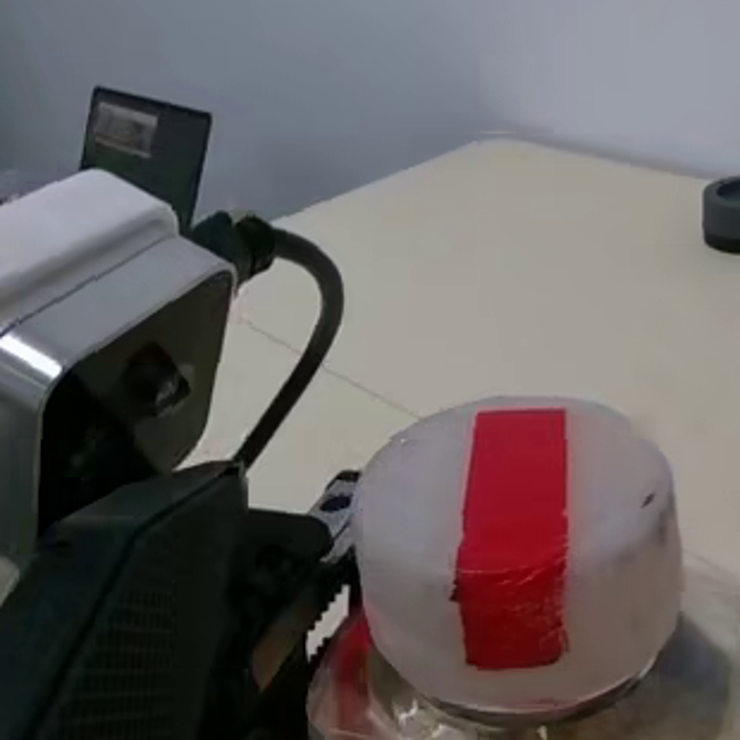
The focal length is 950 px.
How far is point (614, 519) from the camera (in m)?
0.094
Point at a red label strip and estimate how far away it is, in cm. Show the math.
Position in the image: (512, 557)
Edges: (461, 539), (566, 539)
Size in the image = 566 − 461 = 105 px
True size ≈ 1.0 cm
Distance = focal length × true size / size in the image = 950 × 1.0 / 105 = 9.0 cm
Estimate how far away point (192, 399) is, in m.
0.151
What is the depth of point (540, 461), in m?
0.103
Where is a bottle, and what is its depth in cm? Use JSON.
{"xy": [538, 669], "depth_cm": 9.4}
